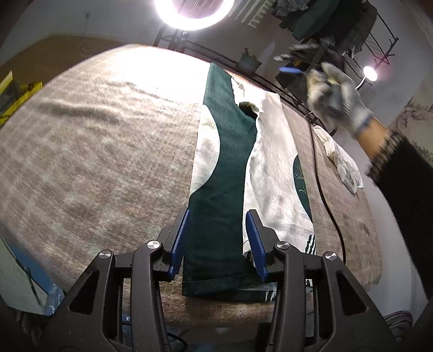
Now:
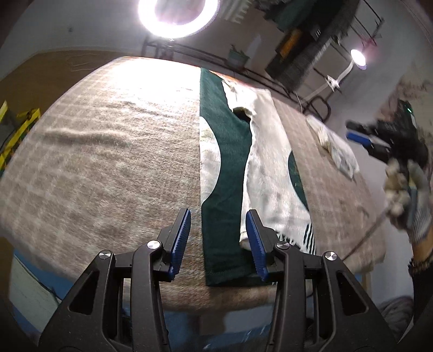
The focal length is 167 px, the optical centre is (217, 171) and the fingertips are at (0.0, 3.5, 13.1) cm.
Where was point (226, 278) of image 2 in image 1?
[209, 288]
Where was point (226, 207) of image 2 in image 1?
[220, 203]
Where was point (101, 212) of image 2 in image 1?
[74, 188]
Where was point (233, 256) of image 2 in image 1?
[222, 262]
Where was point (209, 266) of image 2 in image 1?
[188, 271]
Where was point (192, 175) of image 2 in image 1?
[185, 162]
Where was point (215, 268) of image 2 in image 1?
[196, 275]
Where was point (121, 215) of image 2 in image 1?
[94, 194]
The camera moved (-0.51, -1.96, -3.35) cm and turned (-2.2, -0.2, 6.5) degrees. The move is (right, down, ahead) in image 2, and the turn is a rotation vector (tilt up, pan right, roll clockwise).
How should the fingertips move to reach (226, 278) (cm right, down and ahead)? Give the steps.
Match in image 1: (209, 288)
Lens distortion: too large to triangulate
Depth ≈ 15.6 cm
Right of the camera ≈ 1.0 cm
Down from the camera ≈ 11.7 cm
From the fingertips = (right, down, depth) − fingertips = (1.0, 11.7, 15.6) − (0.0, 3.5, 13.1) = (1.0, 8.2, 2.5) cm
Is that point where the fingertips would close? no
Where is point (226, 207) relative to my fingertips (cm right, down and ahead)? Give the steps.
Match in image 1: (220, 203)
Lens distortion: small
With the camera's turn undone = (220, 203) rotated by (2.2, 0.2, -6.5) degrees = (224, 196)
Shift in y = 196 − 207 = -11 px
Pixels from centre = 196 − 171 = 25 px
Depth = (focal length × move down − pixels from centre × move ahead) ÷ shift = (167 × (-1.96) − 25 × (-3.35)) ÷ (-11) = (-327.32 − (-83.75)) ÷ (-11) = -243.57 ÷ (-11) = 22.1 cm
Right of the camera = (x − centre x) × depth ÷ focal length = (226 − 217) × 22.1 ÷ 167 = 1.2 cm
Down from the camera = (y − centre y) × depth ÷ focal length = (207 − 171) × 22.1 ÷ 167 = 4.8 cm
From the fingertips = (right, down, depth) − fingertips = (1.2, 4.8, 22.1) − (0.0, 3.5, 13.1) = (1.2, 1.3, 9.0) cm
Is that point where the fingertips would close? no
